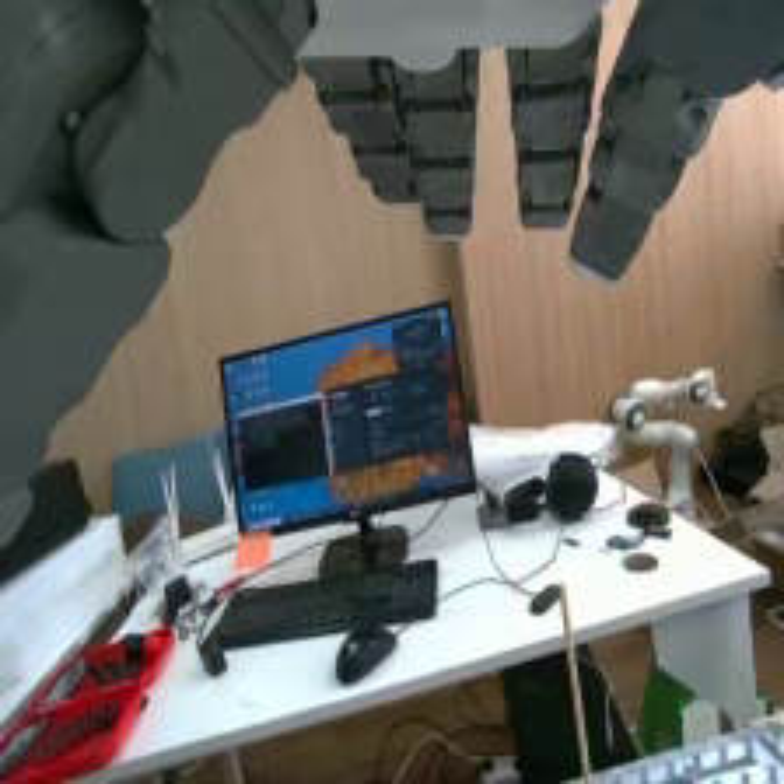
The monitor seen at <358, 421> — real length (millimeters)? No need to be exact. Format: JSON
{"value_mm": 532}

distance from camera to the monitor seen at <358, 421> (millimeters)? No need to be exact. Format: JSON
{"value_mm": 1078}

